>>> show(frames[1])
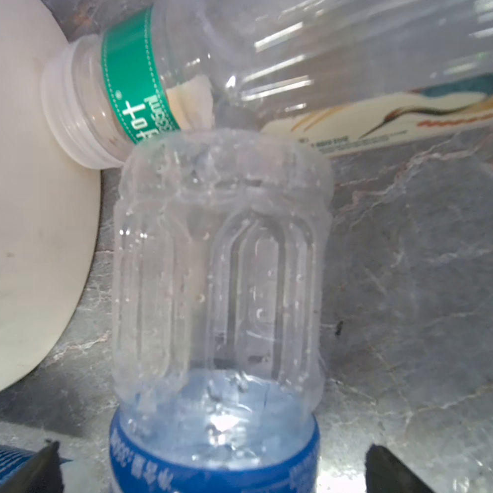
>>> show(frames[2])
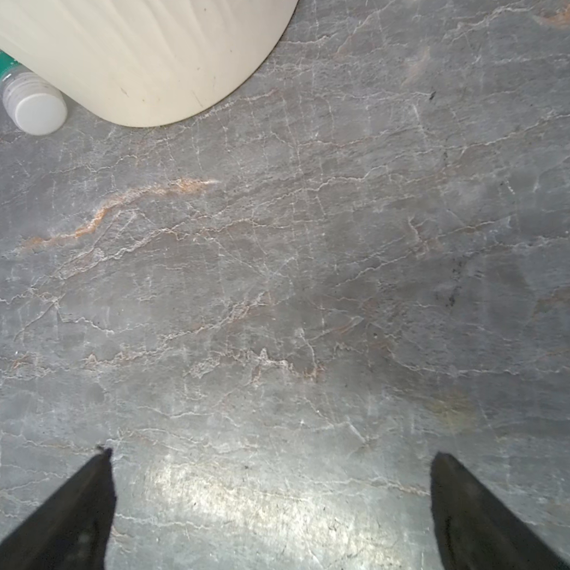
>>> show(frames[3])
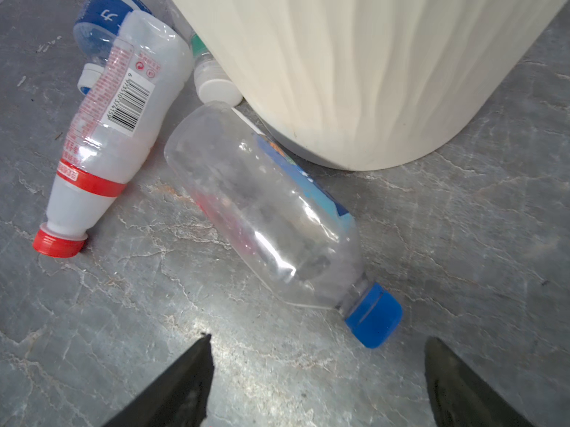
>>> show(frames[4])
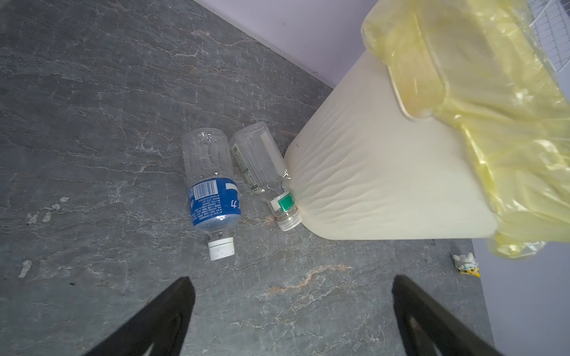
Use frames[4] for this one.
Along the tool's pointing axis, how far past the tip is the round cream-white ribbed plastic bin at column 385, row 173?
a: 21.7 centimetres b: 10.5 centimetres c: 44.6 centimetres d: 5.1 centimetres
b
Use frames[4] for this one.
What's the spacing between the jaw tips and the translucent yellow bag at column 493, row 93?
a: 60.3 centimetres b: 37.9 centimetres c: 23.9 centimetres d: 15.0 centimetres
d
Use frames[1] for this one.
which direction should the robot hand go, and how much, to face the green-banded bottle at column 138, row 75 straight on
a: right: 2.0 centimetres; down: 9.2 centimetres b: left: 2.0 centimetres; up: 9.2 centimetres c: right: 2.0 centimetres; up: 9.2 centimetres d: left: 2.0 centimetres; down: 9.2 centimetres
b
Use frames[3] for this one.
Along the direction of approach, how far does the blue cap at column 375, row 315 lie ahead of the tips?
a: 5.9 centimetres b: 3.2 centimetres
b
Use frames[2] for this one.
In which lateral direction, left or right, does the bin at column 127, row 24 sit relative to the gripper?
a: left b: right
a
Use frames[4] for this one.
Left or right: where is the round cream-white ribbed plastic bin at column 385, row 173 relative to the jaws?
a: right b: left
a
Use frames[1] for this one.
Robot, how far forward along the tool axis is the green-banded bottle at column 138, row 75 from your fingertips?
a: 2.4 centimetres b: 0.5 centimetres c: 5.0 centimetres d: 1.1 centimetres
c
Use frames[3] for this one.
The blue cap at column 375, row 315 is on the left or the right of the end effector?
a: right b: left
a
